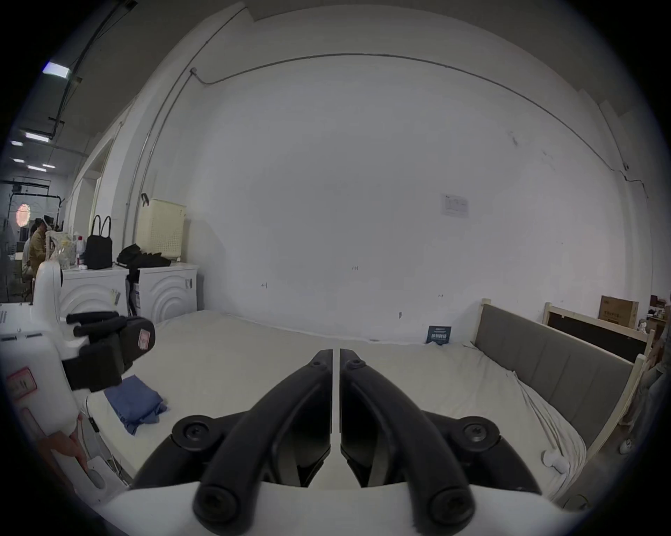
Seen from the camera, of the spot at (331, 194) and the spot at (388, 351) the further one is the spot at (331, 194).
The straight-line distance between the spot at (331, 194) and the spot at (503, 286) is 1.5 m.
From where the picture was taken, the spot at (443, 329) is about 1.2 m away.
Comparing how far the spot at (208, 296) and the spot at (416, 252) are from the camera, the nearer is the spot at (416, 252).
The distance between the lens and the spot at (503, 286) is 1.1 m.
